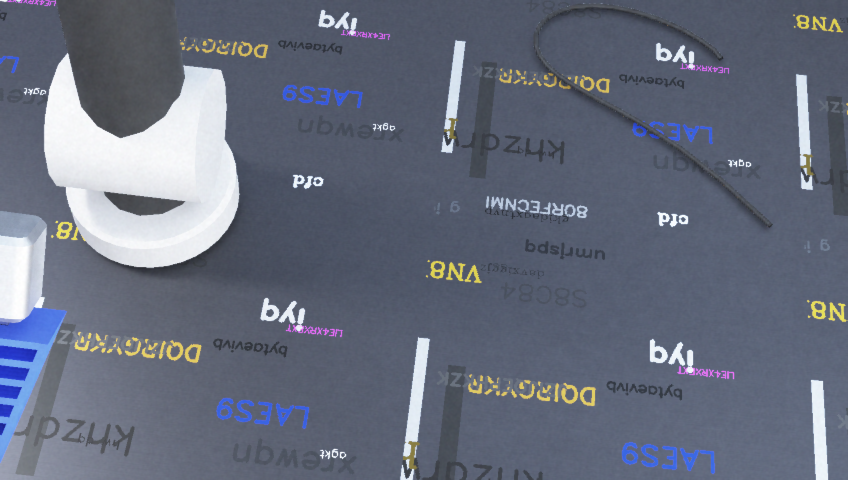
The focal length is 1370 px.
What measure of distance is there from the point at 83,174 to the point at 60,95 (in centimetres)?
6.0

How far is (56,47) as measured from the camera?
1190 millimetres

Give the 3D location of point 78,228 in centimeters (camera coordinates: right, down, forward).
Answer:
(-27.2, -0.9, 107.8)

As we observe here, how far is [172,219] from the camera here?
1.056 m

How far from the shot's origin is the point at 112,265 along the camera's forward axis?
1.073m

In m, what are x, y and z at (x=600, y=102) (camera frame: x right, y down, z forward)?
(0.150, -0.117, 1.169)

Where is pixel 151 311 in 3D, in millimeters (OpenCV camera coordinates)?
(-209, 55, 1052)

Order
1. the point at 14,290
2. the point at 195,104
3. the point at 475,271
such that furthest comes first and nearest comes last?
1. the point at 475,271
2. the point at 195,104
3. the point at 14,290

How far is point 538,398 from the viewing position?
3.348ft

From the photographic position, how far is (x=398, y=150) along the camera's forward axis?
1.140 metres

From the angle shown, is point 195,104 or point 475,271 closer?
point 195,104

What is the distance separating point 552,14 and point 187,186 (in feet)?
1.305

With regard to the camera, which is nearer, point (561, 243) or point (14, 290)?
point (14, 290)

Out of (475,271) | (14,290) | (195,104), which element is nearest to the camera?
(14,290)

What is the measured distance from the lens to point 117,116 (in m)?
0.960

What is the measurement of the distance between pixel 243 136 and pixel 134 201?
136 millimetres

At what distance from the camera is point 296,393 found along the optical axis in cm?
101.8

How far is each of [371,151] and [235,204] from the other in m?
0.125

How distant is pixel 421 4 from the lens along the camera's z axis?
4.026 feet

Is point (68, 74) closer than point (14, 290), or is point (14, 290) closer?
point (14, 290)

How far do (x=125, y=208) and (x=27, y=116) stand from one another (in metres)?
0.160

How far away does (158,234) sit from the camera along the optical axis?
41.27 inches

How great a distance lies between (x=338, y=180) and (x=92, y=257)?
0.674 ft
